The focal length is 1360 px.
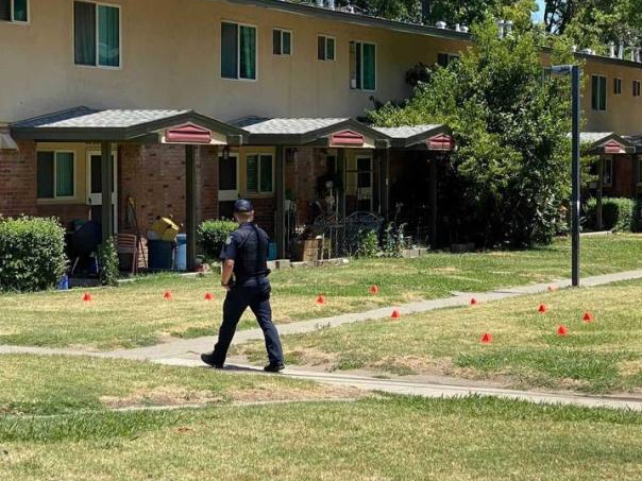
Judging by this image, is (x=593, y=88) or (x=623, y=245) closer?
(x=623, y=245)

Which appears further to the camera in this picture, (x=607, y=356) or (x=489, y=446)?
(x=607, y=356)

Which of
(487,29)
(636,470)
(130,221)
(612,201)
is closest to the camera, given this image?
(636,470)

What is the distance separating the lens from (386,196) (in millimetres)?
31690

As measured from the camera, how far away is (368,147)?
29734 millimetres

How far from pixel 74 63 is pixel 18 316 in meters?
7.91

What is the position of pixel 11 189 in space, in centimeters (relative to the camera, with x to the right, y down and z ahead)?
(-541, -89, 2392)

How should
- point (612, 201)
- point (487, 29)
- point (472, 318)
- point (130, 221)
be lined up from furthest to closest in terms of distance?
point (612, 201) → point (487, 29) → point (130, 221) → point (472, 318)

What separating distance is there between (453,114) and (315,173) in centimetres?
373

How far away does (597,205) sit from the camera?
137 ft

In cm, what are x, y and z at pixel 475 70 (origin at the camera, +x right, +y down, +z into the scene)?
(380, -418, 3329)

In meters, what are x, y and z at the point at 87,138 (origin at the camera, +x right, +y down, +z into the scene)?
(-3.97, -1.74, 23.26)

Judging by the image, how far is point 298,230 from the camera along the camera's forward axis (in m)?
30.0

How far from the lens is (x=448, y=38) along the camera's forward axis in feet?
122

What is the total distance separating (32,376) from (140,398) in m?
1.21

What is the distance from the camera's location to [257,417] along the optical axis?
10.8 metres

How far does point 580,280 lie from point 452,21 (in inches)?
1496

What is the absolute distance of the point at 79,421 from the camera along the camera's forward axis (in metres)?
10.5

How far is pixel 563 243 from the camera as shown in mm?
36028

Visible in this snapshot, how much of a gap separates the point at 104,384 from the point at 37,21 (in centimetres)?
1349

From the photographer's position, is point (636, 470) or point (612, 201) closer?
point (636, 470)

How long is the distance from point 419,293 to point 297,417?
12.0m

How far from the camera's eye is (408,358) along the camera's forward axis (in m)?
15.2
